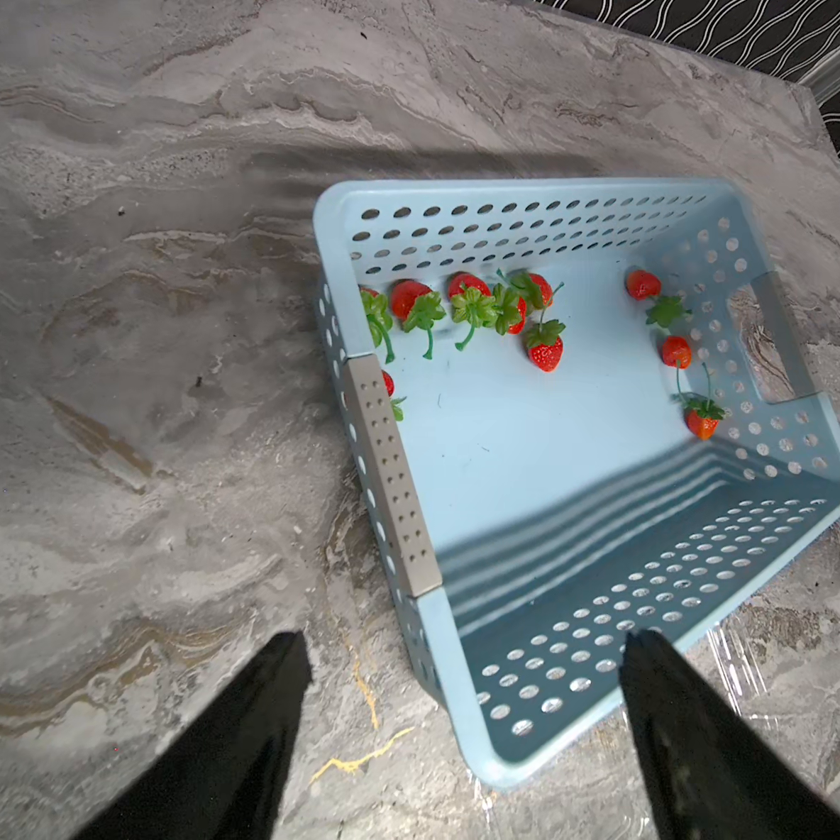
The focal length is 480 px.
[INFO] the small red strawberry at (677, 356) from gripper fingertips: 32.3cm
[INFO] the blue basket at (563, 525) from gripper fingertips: 20.7cm
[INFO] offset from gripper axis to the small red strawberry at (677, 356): 15.8cm right; 5.4cm down
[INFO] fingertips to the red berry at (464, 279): 22.9cm
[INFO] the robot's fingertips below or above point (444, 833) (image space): above
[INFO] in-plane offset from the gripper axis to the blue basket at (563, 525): 5.7cm right; 11.2cm down
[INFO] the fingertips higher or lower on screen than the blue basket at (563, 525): lower
